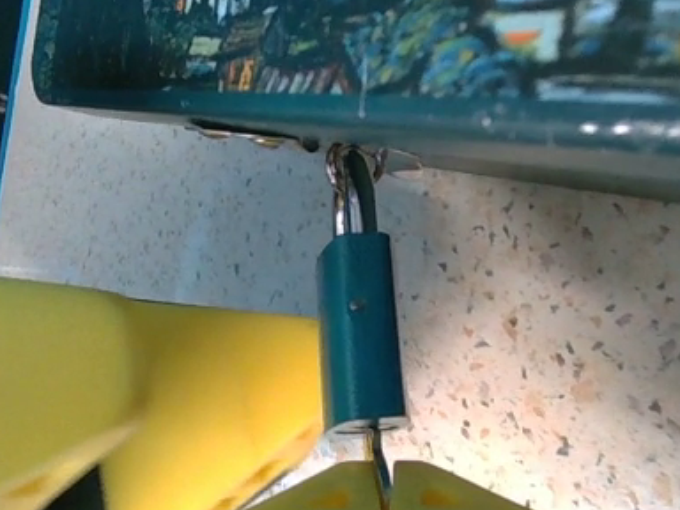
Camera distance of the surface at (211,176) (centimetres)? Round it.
about 25 cm
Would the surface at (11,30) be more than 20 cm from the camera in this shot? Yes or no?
yes
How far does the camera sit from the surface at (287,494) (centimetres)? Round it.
about 8 cm
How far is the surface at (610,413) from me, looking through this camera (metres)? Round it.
about 0.12 m
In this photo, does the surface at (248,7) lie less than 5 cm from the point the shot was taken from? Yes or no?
no
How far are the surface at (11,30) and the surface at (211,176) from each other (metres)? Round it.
about 0.44 m
